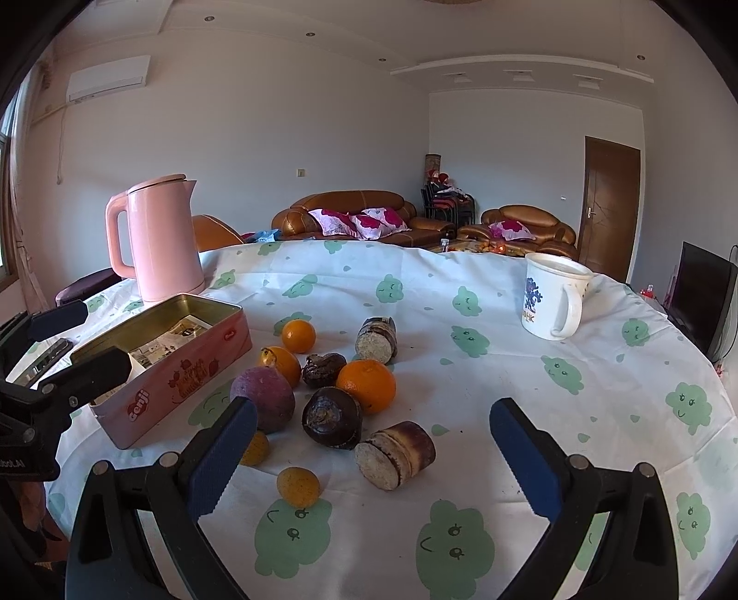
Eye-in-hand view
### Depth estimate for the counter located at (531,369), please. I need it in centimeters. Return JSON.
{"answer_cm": 26.0}

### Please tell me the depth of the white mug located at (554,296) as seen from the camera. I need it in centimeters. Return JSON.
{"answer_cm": 29.0}

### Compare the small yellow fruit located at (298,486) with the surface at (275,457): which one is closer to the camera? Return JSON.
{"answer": "small yellow fruit located at (298,486)"}

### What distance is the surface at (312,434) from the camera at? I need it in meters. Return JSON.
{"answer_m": 0.180}

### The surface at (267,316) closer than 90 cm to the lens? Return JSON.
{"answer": true}

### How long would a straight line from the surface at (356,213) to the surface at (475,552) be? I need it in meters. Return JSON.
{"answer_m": 3.142}

